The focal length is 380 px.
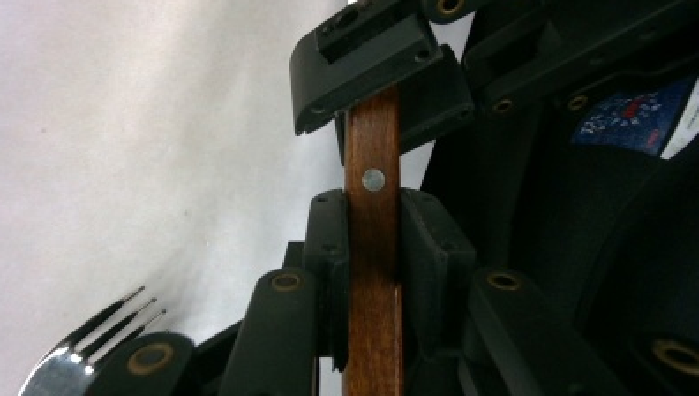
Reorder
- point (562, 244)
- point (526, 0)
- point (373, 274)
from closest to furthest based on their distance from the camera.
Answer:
1. point (373, 274)
2. point (526, 0)
3. point (562, 244)

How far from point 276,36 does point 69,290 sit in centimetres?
12.4

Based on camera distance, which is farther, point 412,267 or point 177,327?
point 177,327

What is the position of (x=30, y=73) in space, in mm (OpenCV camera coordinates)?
(-113, -44, 131)

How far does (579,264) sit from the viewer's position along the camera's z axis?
0.710 ft

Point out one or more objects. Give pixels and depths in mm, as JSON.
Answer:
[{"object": "fork", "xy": [73, 372], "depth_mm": 134}, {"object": "wooden handle", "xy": [373, 274], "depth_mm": 87}]

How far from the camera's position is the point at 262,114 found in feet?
0.50

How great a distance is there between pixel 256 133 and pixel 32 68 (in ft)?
0.26

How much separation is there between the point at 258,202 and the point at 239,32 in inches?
2.66

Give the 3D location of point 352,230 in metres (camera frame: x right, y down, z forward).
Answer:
(0.001, 0.007, 0.088)

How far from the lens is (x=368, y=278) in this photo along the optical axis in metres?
0.09

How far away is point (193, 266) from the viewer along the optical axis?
0.482ft

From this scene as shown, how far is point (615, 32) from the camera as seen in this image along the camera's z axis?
0.305ft

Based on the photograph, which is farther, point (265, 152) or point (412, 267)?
point (265, 152)

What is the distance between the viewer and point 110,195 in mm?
139

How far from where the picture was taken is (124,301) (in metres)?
0.14

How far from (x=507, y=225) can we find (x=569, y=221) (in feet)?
0.11

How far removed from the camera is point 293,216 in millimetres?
157
